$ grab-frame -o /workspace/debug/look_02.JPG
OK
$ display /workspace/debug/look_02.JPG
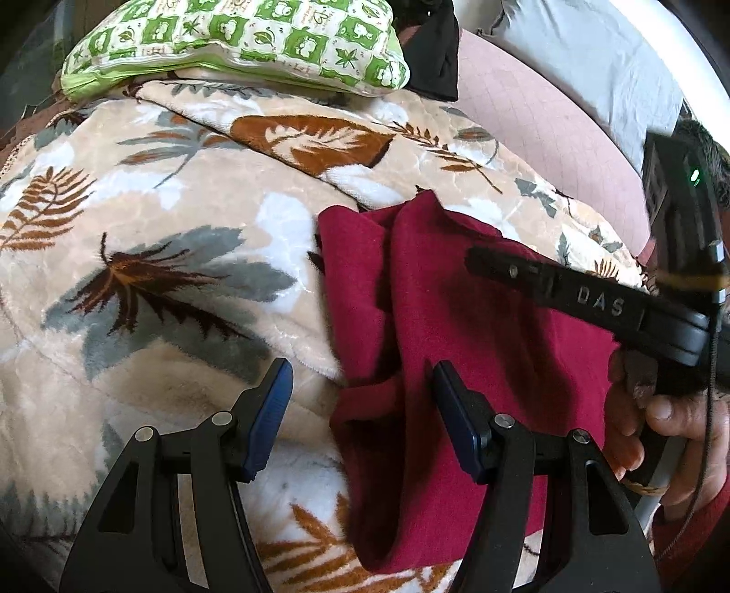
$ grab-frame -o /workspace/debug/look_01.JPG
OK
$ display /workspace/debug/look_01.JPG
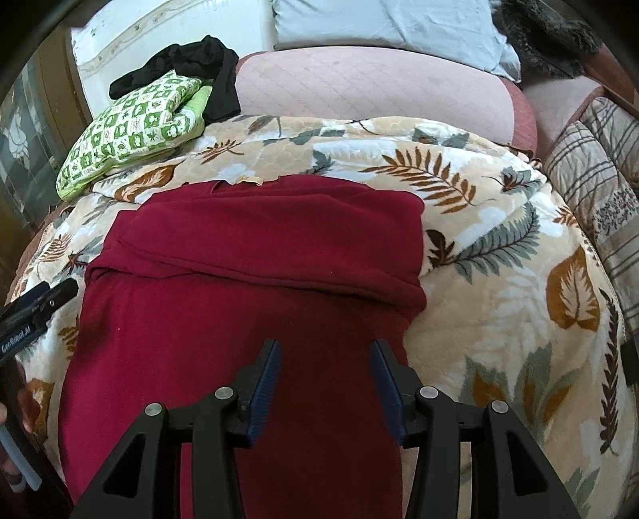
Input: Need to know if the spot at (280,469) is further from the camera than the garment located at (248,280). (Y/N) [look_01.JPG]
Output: N
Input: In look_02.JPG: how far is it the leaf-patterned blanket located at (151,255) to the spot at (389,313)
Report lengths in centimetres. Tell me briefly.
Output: Roughly 15.1 centimeters.
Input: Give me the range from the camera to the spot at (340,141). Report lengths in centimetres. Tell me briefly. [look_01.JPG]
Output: I'd say 33.9 centimeters.
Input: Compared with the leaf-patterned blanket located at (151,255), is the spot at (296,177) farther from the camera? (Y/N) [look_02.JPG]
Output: Y
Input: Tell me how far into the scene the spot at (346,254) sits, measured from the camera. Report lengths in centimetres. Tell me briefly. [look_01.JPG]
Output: Somewhere near 20.9 centimeters.
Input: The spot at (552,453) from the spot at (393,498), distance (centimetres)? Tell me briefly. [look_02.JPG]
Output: roughly 8.0 centimeters
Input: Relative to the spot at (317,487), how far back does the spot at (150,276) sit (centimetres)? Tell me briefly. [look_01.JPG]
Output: The gap is 10.9 centimeters.
